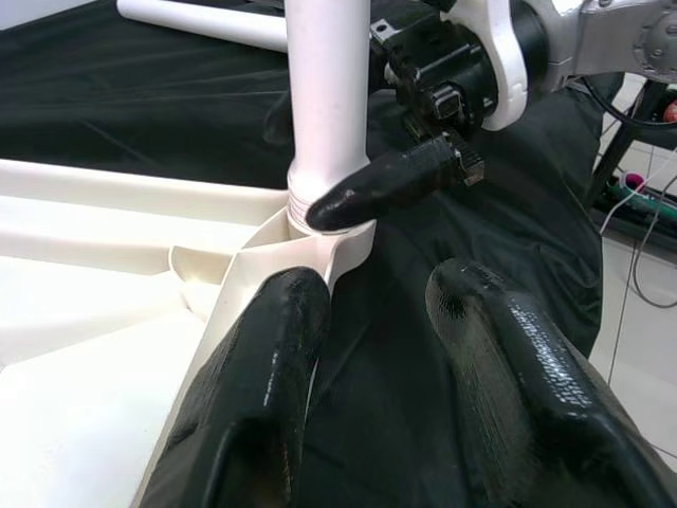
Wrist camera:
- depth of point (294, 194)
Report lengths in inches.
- about 8.3 inches
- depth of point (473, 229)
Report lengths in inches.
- about 11.3 inches
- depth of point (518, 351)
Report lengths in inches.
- about 2.5 inches
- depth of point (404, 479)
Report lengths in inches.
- about 7.6 inches
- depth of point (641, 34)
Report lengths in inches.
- about 7.5 inches
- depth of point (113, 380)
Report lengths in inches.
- about 7.8 inches
